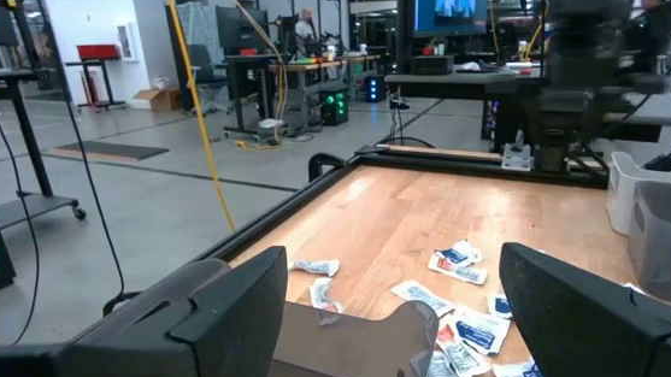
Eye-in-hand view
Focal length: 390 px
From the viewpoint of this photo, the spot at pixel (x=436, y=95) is 45.6 inches away.
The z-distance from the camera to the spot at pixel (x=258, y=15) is 181.9 inches.
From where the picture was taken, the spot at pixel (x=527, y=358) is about 11.9 inches away.
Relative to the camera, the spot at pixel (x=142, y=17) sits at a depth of 210.0 inches.
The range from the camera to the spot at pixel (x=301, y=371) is 11.9 inches.
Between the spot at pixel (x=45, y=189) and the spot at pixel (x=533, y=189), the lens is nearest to the spot at pixel (x=533, y=189).
